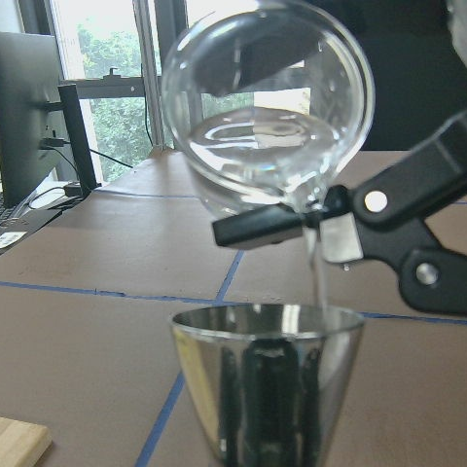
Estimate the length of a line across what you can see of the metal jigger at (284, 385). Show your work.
Actual size ≈ 7.4 cm
Endpoints: (187, 385), (347, 385)
Apparent size = 347 - 187 = 160 px
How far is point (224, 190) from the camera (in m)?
0.214
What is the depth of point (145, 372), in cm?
47.6
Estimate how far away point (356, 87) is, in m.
0.195
